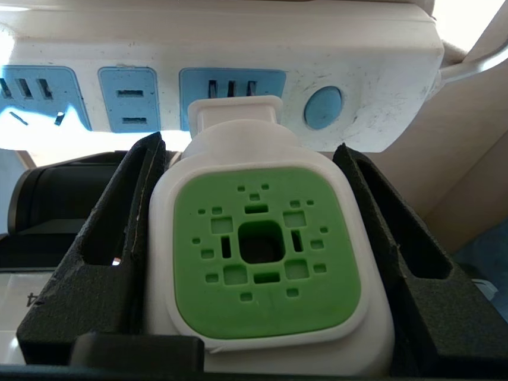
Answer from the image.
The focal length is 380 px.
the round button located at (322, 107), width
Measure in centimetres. 1.7
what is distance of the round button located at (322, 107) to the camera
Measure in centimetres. 17.4
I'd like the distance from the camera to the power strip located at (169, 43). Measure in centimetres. 15.1
